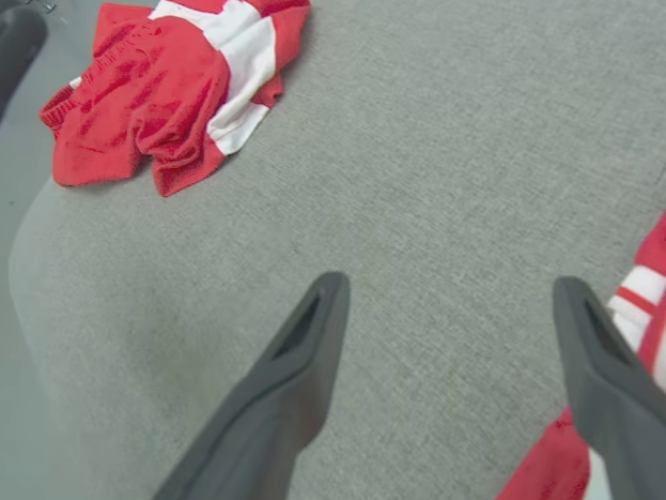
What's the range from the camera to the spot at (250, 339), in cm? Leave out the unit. 25.6
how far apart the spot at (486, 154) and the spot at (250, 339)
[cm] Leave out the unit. 13.7
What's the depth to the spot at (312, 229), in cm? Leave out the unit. 26.4
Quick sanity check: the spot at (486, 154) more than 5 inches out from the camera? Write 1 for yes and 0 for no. 1
